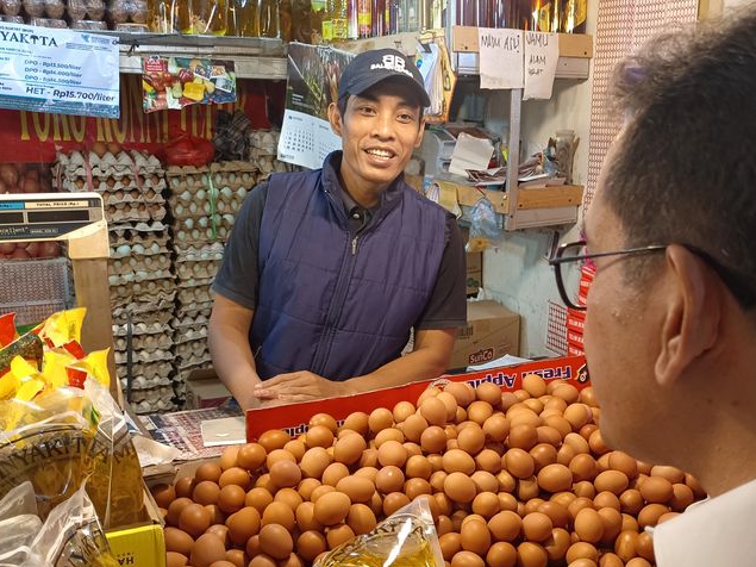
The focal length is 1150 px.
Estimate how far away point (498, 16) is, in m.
3.585
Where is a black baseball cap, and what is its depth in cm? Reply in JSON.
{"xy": [382, 72], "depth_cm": 276.9}
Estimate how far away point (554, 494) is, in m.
2.208
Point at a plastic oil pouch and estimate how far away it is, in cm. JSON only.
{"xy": [113, 462], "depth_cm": 159.9}
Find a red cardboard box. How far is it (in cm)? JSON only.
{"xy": [406, 393], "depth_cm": 246.8}
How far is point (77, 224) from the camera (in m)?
1.944
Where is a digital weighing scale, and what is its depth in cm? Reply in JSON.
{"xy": [22, 228], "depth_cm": 188.4}
